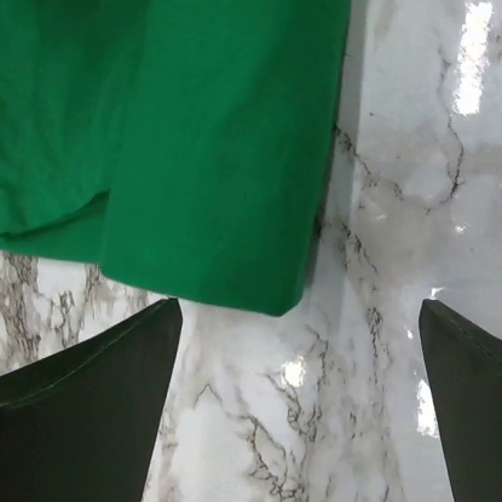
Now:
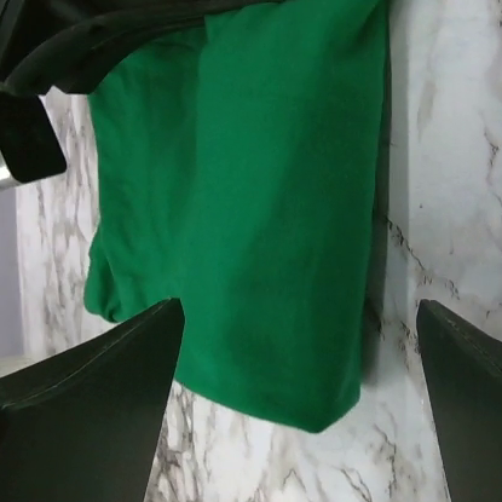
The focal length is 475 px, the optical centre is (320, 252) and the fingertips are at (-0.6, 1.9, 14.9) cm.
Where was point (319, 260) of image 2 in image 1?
[294, 148]
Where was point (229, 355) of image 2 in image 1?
[186, 240]
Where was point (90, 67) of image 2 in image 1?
out of view
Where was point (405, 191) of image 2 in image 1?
[357, 100]
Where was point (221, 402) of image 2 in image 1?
[166, 292]
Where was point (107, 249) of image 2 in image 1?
out of view
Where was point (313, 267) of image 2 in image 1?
[289, 154]
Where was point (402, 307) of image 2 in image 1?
[344, 210]
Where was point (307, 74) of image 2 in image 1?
out of view
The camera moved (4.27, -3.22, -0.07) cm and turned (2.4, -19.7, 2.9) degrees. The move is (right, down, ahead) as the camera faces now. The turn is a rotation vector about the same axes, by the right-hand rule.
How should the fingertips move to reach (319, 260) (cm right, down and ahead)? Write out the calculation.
Match in image 1: (294, 148)
Lens distortion: small
Without the rotation = (294, 148) rotated by (-2.4, 19.7, -2.9) degrees = (456, 162)
Disparity in x = 456 − 319 = 137 px
Pixels from centre = 456 − 320 = 136 px
Depth = (focal length × move right − pixels from centre × move ahead) ÷ disparity = (475 × 4.27 − 136 × (-0.07)) ÷ 137 = (2028.25 − (-9.52)) ÷ 137 = 2037.77 ÷ 137 = 14.9 cm
Right of the camera = (x − centre x) × depth ÷ focal length = (319 − 320) × 14.9 ÷ 475 = 0.0 cm
Down from the camera = (y − centre y) × depth ÷ focal length = (260 − 252) × 14.9 ÷ 475 = 0.3 cm
Offset = (right, down, depth) − fingertips = (0.0, 0.3, 14.9) − (-0.6, 1.9, 14.9) = (0.6, -1.6, 0.0) cm
Between the fingers? maybe
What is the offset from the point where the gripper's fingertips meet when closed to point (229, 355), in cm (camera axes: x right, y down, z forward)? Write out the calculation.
Match in image 1: (186, 240)
Lens distortion: small
Without the rotation = (186, 240) rotated by (-2.4, 19.7, -2.9) degrees = (353, 263)
Disparity in x = 353 − 229 = 124 px
Pixels from centre = 353 − 320 = 33 px
Depth = (focal length × move right − pixels from centre × move ahead) ÷ disparity = (475 × 4.27 − 33 × (-0.07)) ÷ 124 = (2028.25 − (-2.31)) ÷ 124 = 2030.56 ÷ 124 = 16.4 cm
Right of the camera = (x − centre x) × depth ÷ focal length = (229 − 320) × 16.4 ÷ 475 = -3.1 cm
Down from the camera = (y − centre y) × depth ÷ focal length = (355 − 252) × 16.4 ÷ 475 = 3.6 cm
Offset = (right, down, depth) − fingertips = (-3.1, 3.6, 16.4) − (-0.6, 1.9, 14.9) = (-2.5, 1.7, 1.5) cm
Between the fingers? no
